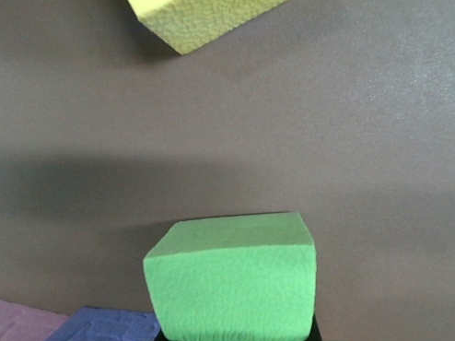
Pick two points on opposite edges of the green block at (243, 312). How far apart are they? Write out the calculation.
True size ≈ 5.4 cm
Edges: (157, 318), (313, 308)
Apparent size = √((313 − 157)² + (318 − 308)²) = 156 px
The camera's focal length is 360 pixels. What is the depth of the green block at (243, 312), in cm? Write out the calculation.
Depth = focal length × true size ÷ apparent size = 360 × 5.4 ÷ 156 = 12.5 cm
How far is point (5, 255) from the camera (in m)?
0.196
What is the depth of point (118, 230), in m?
0.192
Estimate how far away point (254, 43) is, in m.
0.172
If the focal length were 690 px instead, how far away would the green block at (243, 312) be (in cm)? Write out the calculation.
Depth = focal length × true size ÷ apparent size = 690 × 5.4 ÷ 156 = 23.9 cm
